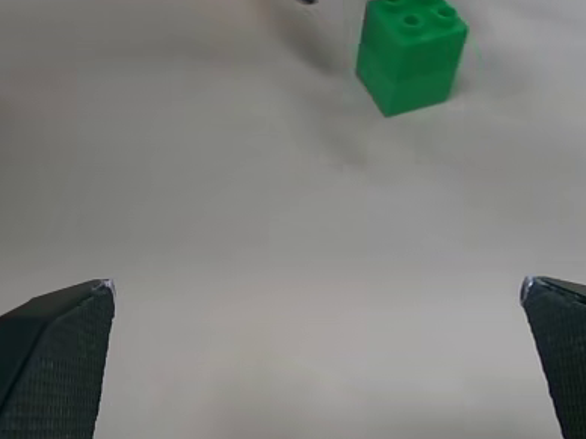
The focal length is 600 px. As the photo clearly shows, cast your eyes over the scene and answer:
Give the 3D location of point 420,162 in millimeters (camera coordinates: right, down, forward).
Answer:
(50, -23, 241)

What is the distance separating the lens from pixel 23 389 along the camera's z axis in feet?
0.209

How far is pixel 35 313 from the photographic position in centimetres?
7.6

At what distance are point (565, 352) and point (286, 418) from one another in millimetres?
96

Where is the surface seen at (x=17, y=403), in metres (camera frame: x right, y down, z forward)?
(-0.030, 0.020, 0.062)

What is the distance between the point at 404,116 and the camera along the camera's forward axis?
10.07 inches

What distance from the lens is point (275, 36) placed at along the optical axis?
0.281 meters

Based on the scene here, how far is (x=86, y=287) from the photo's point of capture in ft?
0.295

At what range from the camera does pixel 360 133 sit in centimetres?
24.9

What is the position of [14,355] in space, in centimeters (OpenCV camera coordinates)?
(-3.2, 1.6, 6.7)

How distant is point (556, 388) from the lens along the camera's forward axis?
0.310 feet

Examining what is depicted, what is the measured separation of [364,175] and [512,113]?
76 mm

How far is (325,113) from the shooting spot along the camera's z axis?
25.4 centimetres

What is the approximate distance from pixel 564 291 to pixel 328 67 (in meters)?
0.198

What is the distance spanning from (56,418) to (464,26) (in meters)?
0.215

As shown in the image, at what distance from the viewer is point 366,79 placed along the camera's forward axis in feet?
0.854

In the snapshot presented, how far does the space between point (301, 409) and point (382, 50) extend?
14.4cm
